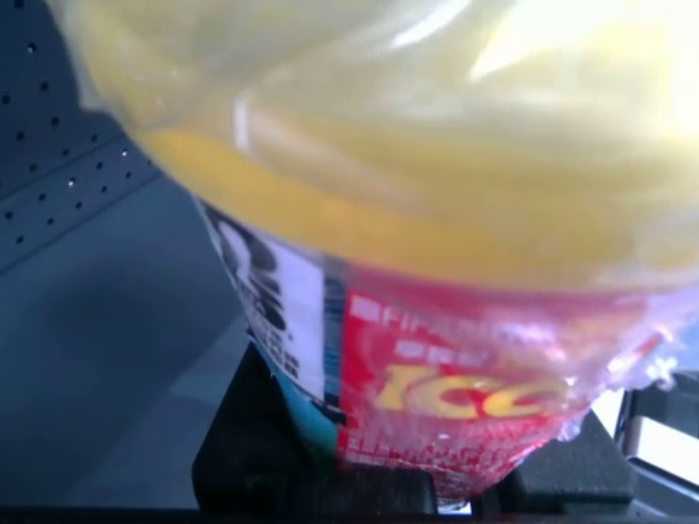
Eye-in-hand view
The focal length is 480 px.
From where this photo was taken, how far away is the spot at (10, 105)?
=> 282 mm
From where this photo was taken, how far away is the spot at (70, 251)?
=> 353 mm
From where this photo was taken, how far away is the spot at (124, 157)?
=> 380 mm
From where this photo was taken, how far away is the spot at (149, 309)?
=> 335 mm
From where this photo was taken, how far away is the spot at (25, 450)?
=> 247 mm
From where this photo was taken, how far away is the spot at (13, 112)?
=> 285 mm
Estimate the distance between the camera and the spot at (77, 106).
=> 323 mm
